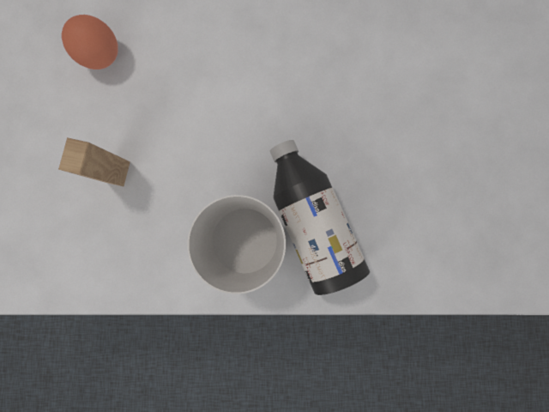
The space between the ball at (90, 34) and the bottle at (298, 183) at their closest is 8.5 in.
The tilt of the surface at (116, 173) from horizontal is 90 deg.
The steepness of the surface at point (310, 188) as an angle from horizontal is 9 deg.
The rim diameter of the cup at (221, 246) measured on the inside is 3.5 in.
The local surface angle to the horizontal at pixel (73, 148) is 0 deg.
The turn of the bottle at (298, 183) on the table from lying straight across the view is 67 deg.
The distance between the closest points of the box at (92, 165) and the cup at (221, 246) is 4.6 in.
